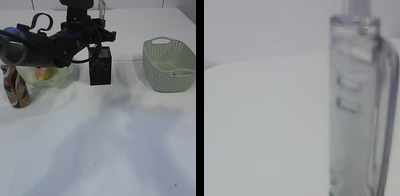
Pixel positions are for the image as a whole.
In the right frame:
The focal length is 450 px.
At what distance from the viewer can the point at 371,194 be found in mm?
104

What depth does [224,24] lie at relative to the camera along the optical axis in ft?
2.737

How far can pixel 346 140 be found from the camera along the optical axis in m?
0.098

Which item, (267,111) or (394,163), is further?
(267,111)

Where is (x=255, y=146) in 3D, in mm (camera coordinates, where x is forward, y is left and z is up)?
(582, 59, -62)

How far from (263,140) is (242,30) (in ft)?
1.041

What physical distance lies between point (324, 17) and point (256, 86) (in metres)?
0.234

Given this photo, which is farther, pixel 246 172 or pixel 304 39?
pixel 304 39

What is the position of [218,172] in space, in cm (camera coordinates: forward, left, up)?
(53.3, 9.6, -8.6)

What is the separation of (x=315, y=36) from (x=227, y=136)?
373mm

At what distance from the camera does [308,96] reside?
0.718 meters

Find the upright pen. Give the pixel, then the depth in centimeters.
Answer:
[355,153], 9.9 centimeters

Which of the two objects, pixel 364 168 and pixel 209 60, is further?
pixel 209 60

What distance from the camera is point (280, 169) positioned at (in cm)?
53.1

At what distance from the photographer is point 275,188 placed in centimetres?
49.9

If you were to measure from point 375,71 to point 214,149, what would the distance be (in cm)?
50.9

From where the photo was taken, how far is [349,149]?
99 mm

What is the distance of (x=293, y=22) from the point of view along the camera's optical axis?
0.884 metres
